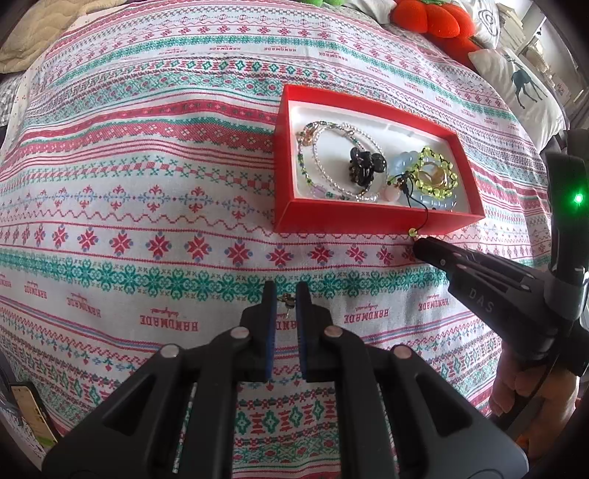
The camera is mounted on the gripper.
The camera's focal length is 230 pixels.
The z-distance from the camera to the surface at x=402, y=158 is 15.5 cm.
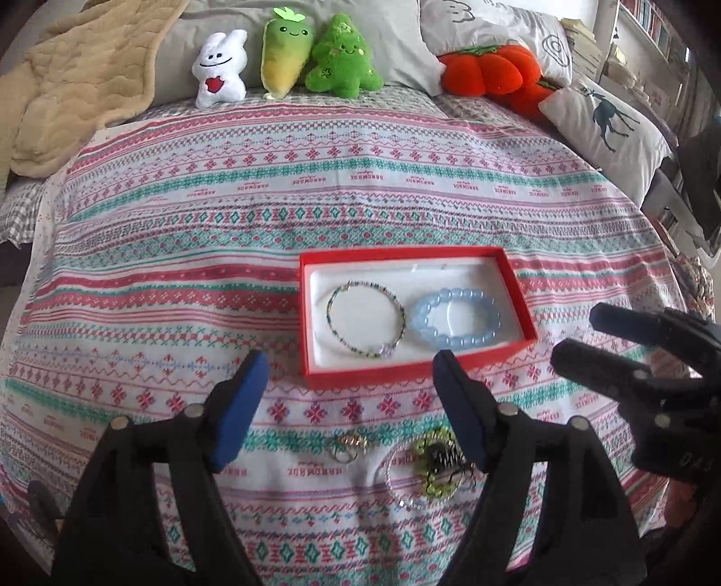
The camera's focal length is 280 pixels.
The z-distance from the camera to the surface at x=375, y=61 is 49.4 cm.
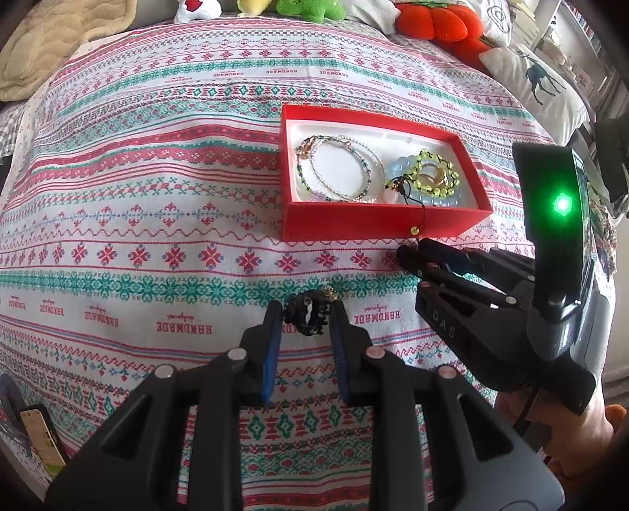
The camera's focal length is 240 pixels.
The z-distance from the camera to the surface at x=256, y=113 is 22.0 cm.
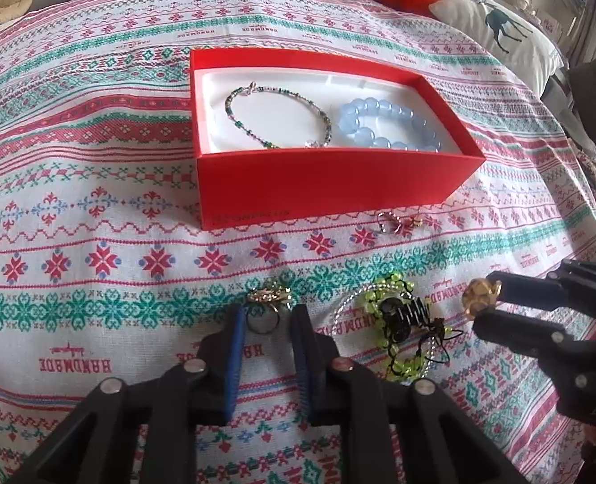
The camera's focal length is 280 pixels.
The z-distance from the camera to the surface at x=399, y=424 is 6.6 cm.
